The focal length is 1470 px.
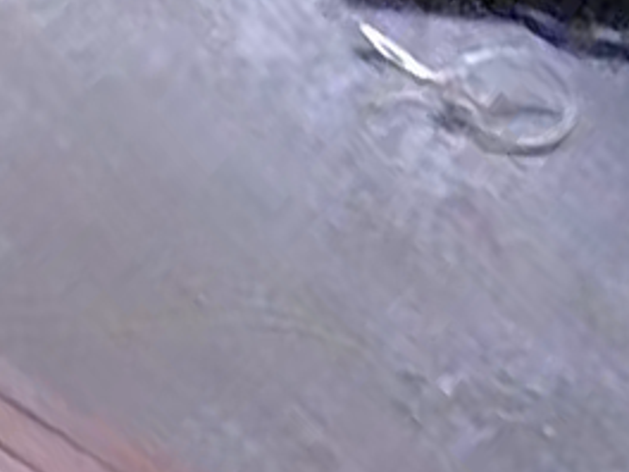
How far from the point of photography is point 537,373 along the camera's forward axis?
2.477 feet

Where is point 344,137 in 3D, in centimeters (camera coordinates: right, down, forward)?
(1.7, -5.8, 86.0)

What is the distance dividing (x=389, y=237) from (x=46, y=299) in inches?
7.45

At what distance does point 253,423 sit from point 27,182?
206 mm

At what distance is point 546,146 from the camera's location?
843 mm

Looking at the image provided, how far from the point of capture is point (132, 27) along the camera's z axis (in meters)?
0.914

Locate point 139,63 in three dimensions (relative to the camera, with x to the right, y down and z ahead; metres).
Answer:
(-0.107, -0.105, 0.896)

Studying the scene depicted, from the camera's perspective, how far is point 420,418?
2.410 feet

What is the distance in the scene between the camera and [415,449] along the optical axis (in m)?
0.723

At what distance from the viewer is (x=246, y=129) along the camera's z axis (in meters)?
0.854

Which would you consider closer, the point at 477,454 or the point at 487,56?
the point at 477,454

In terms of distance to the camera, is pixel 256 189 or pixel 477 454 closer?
pixel 477 454

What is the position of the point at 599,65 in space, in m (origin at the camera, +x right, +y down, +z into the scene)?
(0.173, -0.104, 0.891)

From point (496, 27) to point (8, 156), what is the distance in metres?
0.307

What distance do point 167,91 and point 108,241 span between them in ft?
0.423

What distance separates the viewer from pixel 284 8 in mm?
919

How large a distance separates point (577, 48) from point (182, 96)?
9.72 inches

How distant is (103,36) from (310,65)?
0.430 feet

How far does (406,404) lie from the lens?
0.739 metres

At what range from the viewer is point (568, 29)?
91.1 centimetres

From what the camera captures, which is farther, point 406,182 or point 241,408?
point 406,182
